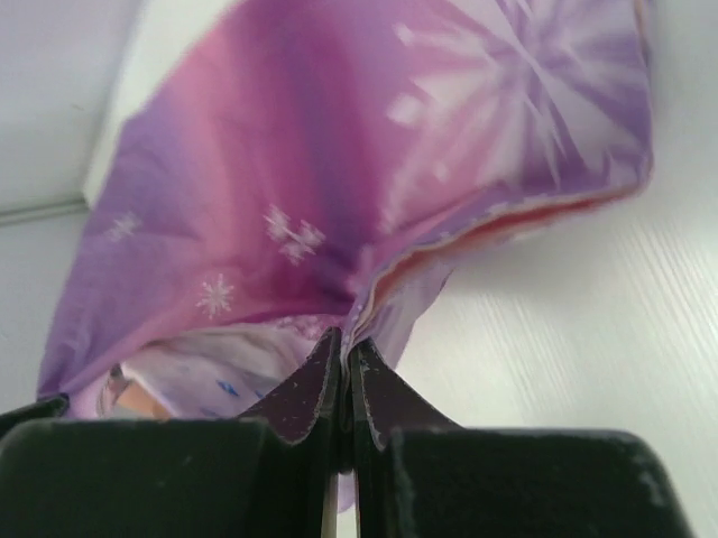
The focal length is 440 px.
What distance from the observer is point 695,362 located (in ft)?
0.660

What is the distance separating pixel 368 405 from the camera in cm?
8.2

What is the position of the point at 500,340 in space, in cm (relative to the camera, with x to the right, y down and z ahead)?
(8.8, 4.2, 27.3)

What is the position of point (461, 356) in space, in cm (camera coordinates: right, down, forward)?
(7.0, 5.7, 29.9)

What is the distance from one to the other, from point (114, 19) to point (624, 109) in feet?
1.689

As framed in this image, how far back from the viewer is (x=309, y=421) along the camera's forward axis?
0.237 ft

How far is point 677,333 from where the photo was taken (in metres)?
0.203

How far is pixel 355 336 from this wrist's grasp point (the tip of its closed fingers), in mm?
20

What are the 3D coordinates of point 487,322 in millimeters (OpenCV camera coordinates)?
(81, 31, 276)

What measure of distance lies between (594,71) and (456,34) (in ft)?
0.247

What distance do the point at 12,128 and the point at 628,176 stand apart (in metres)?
0.714

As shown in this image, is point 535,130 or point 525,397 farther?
point 525,397

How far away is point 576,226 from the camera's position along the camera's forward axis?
22.2 cm

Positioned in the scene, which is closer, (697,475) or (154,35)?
(697,475)

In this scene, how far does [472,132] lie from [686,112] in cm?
9.6

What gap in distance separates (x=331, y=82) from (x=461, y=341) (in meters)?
0.195

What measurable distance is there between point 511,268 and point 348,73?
0.162 m

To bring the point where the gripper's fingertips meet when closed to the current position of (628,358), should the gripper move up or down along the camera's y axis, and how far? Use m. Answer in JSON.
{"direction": "down", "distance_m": 0.023}

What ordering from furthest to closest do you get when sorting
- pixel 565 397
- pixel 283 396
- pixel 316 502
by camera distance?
pixel 565 397 > pixel 283 396 > pixel 316 502

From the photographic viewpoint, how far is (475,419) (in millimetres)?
307

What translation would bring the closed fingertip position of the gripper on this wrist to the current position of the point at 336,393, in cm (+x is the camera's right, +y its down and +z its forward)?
(-0.1, 0.5, -5.9)

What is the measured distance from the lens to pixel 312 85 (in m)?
0.304

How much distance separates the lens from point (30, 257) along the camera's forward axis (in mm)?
832

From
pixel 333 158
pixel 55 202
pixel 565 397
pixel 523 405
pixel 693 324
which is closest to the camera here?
pixel 693 324

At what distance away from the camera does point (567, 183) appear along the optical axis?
0.215 meters

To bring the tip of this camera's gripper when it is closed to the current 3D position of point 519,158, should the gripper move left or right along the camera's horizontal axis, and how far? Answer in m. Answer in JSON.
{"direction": "right", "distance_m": 0.088}
